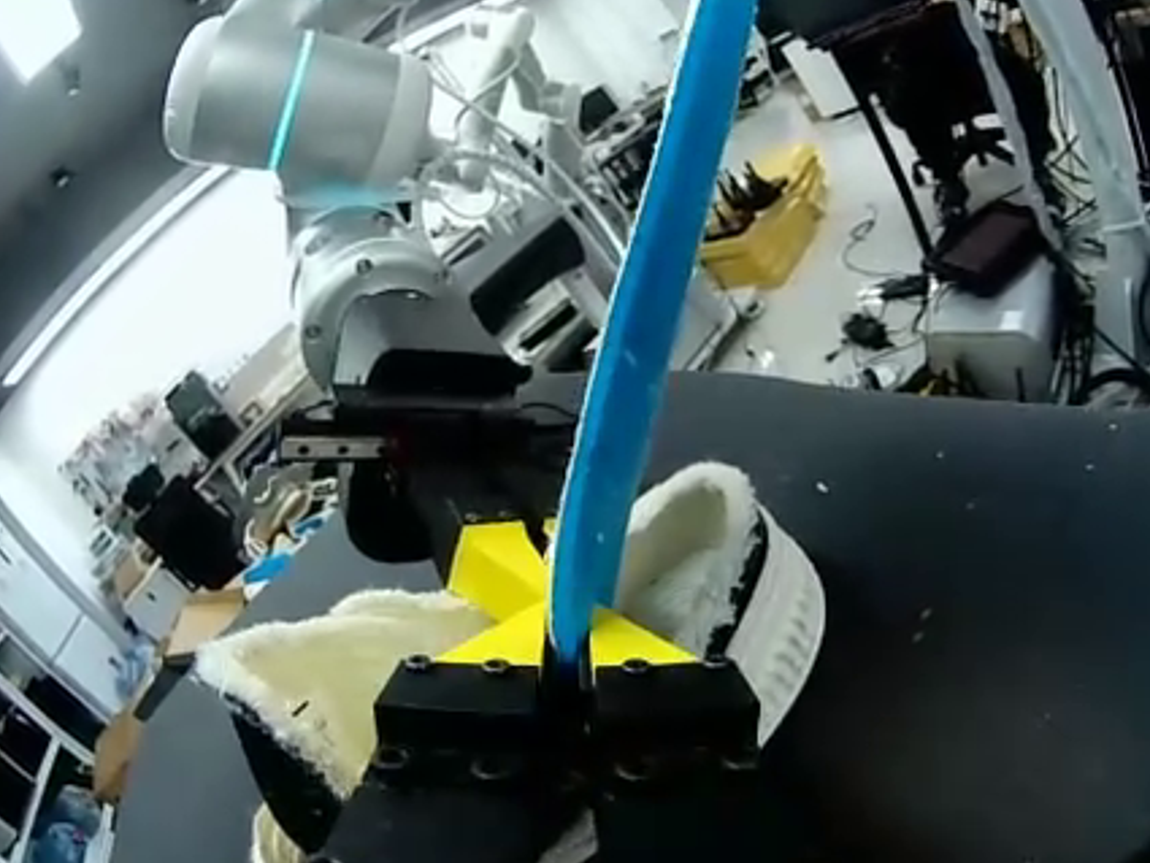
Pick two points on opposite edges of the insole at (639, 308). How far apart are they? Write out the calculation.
Real size ≈ 1.1 cm
Edge pixels: (610, 301), (681, 318)
Size in the image = √((681 − 610)² + (318 − 301)²) = 73 px
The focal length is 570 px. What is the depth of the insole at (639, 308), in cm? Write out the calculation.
Distance from the camera = focal length × real size ÷ size in the image = 570 × 1.1 ÷ 73 = 8.6 cm
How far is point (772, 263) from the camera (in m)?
2.076
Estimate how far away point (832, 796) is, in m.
0.112
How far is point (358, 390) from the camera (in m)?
0.208
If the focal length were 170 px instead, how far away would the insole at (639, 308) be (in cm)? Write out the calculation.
Distance from the camera = focal length × real size ÷ size in the image = 170 × 1.1 ÷ 73 = 2.6 cm
